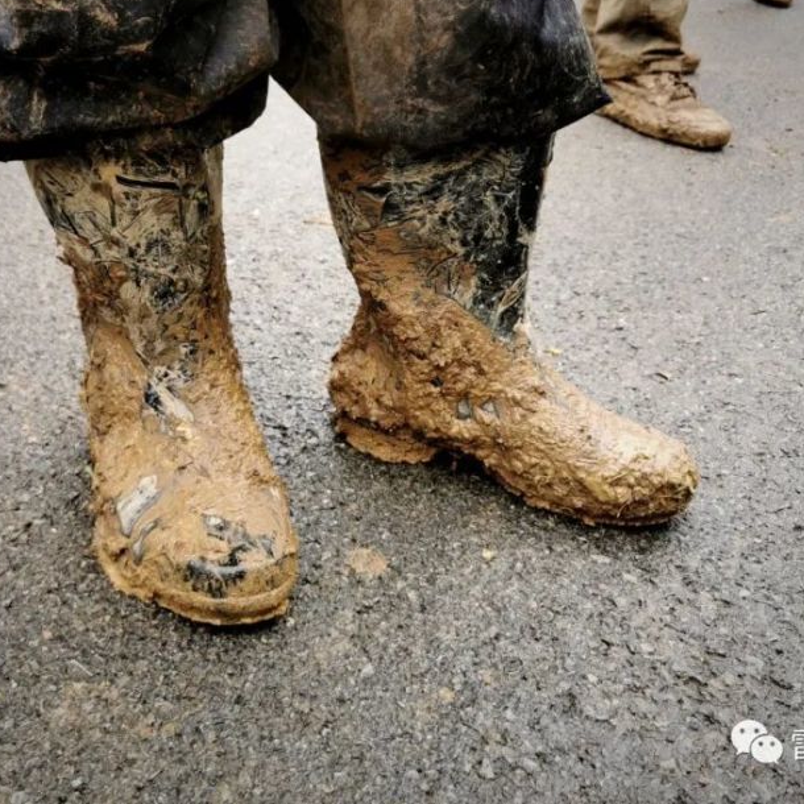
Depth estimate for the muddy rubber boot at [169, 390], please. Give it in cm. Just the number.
86.2
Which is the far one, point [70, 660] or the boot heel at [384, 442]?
boot heel at [384, 442]
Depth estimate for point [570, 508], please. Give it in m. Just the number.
0.888
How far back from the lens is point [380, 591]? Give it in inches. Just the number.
33.2
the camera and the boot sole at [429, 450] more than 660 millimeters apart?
yes
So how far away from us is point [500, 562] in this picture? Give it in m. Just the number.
0.864
